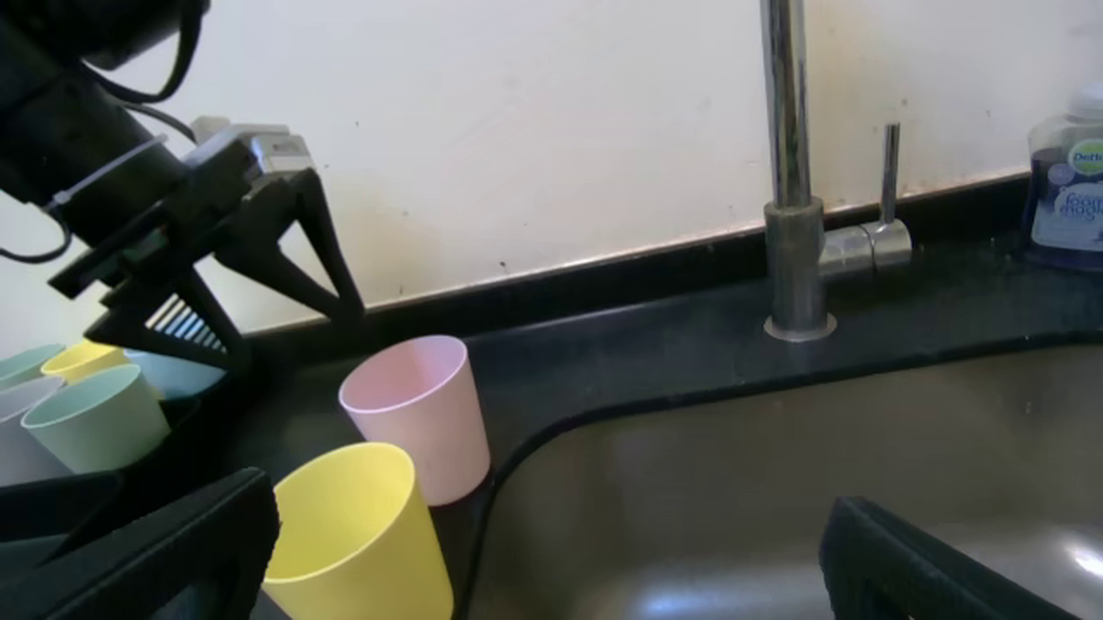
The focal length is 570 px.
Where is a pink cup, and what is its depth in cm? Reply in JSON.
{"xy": [419, 415], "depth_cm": 29.8}
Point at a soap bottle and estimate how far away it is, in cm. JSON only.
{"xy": [1065, 181], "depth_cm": 37.5}
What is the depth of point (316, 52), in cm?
43.2
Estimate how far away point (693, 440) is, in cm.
37.6
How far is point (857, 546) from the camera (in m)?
0.088
